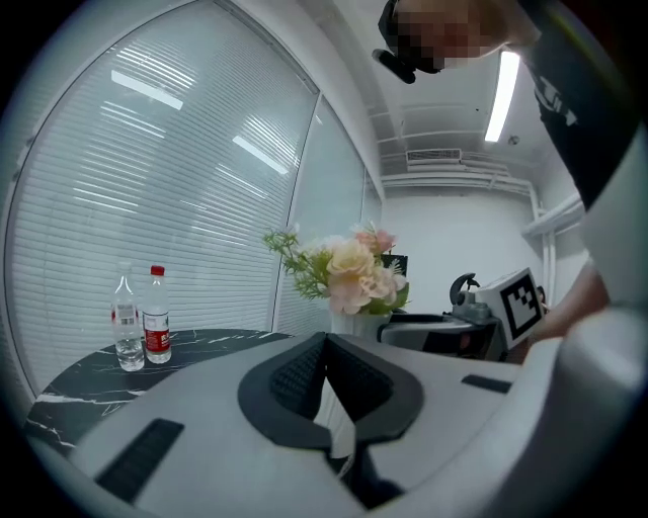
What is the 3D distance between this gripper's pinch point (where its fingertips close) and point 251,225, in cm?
66.1

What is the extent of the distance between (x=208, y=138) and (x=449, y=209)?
3315 mm

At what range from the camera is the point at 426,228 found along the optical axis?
7.979 ft

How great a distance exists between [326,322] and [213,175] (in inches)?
49.96

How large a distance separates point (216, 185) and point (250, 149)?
0.248 metres

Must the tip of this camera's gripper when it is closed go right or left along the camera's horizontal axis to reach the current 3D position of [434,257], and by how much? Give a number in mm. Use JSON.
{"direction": "right", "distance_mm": 1875}

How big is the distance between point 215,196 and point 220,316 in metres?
0.477

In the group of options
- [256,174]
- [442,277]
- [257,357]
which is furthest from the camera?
[442,277]

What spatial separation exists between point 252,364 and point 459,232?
320.4 centimetres

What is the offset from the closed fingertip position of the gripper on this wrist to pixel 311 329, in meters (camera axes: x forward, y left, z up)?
(0.973, 0.111, -0.479)

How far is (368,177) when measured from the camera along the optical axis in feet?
6.472

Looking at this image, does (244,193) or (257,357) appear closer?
(257,357)

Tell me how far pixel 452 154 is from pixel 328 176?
2.195 metres

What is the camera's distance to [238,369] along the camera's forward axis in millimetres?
65

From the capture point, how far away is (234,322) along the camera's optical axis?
1.946 ft

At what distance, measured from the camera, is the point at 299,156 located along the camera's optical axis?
820 mm

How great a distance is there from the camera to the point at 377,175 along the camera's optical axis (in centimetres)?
230.0

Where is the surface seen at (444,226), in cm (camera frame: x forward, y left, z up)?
(228.6, -212.9, 57.8)

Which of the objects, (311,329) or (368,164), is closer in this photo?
(311,329)

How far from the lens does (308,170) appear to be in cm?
90.8

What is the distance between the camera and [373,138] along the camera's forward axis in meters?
2.076

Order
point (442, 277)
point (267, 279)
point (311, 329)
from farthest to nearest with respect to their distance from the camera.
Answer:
point (442, 277), point (311, 329), point (267, 279)

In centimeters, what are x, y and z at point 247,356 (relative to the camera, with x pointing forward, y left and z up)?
(7.2, 4.4, -5.5)

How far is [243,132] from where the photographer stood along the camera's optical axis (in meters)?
0.517

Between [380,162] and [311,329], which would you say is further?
[380,162]

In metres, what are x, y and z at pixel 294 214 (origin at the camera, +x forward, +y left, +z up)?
(0.837, 0.175, 0.247)

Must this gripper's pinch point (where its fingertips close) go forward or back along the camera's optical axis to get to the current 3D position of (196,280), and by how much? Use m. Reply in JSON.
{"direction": "forward", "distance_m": 0.351}
